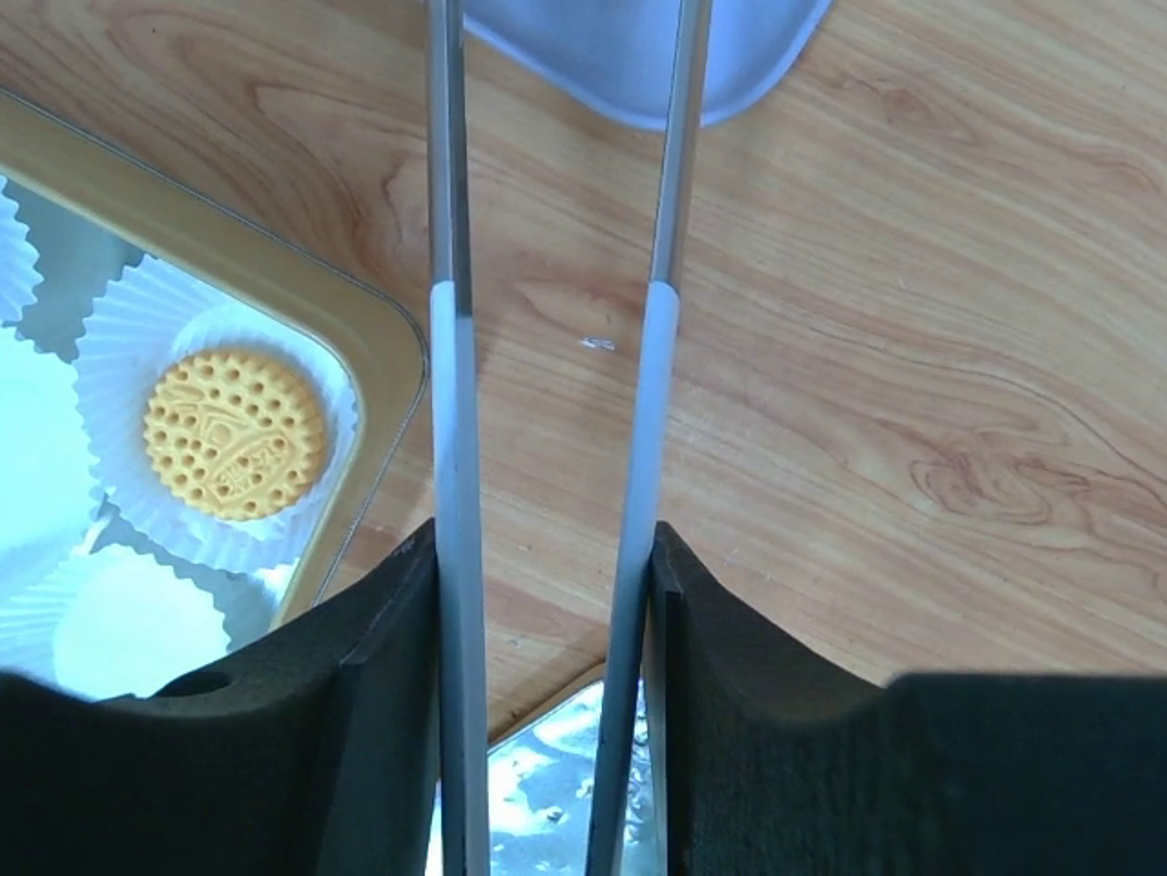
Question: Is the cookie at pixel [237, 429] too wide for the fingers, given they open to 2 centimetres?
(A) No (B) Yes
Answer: B

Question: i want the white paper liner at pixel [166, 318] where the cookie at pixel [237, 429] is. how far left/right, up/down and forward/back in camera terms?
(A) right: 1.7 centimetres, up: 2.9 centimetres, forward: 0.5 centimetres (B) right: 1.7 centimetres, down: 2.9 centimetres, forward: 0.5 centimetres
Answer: B

